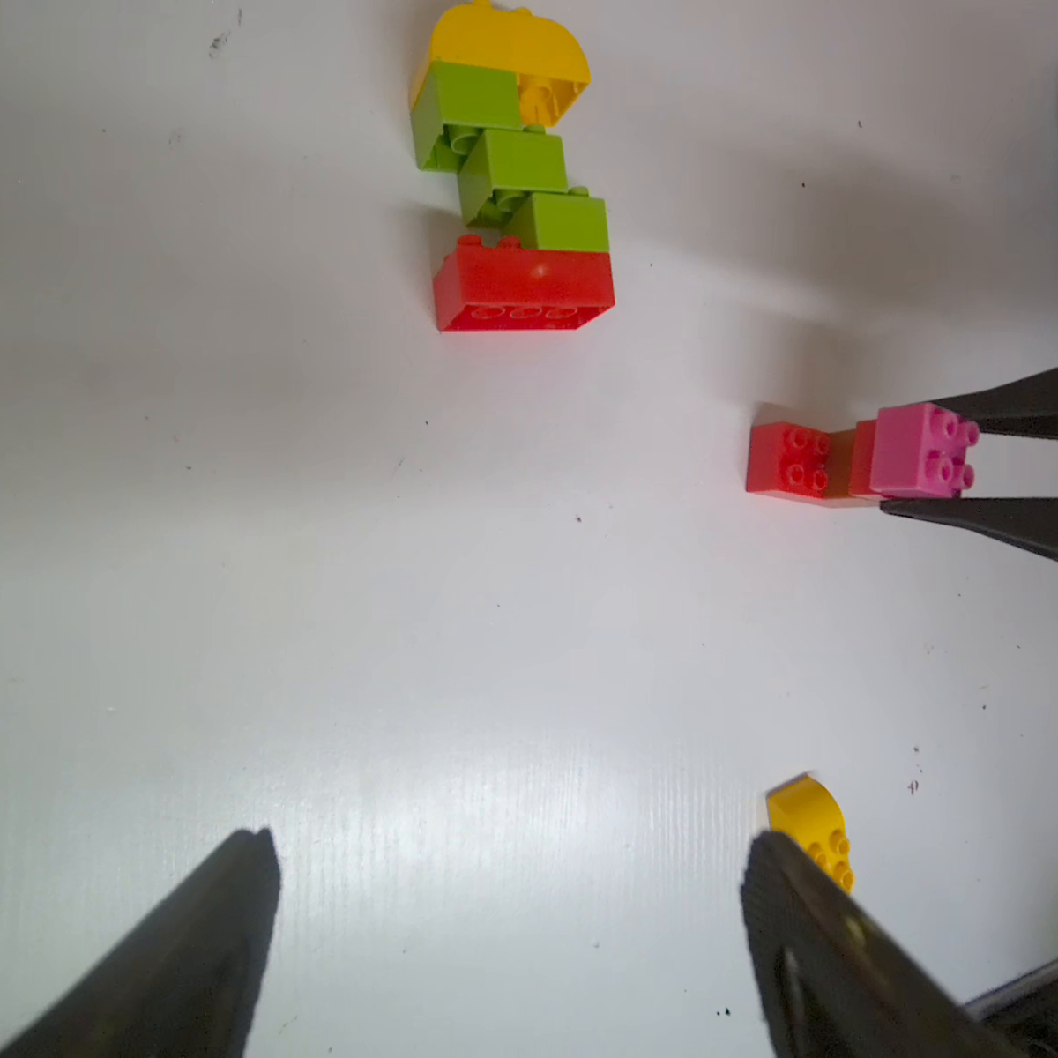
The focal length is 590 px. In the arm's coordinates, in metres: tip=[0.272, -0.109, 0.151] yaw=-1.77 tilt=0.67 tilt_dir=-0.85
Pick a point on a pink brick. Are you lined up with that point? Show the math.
Pink brick: pixel (921, 450)
Spot straight below the gripper: (350, 688)
Gap right in the picture ≈ 0.220 m
Gap up in the picture ≈ 0.088 m
Picture right, in the arm's axes = (cos(yaw), sin(yaw)) = (cos(-1.77), sin(-1.77)) = (-0.198, -0.980)
Picture up, in the arm's axes = (-sin(yaw), cos(yaw)) = (0.980, -0.198)
Move = gap right × picture right + gap up × picture up = 0.220 × (-0.198, -0.980) + 0.088 × (0.980, -0.198) = (0.043, -0.233) m
Target = tip + move = (0.272, -0.109) + (0.043, -0.233) = (0.315, -0.342) m
Length of the move = √(0.043² + (-0.233)²) = 0.237 m
Lined up (within 0.02 m)? 0.237 ≥ 0.02, so no
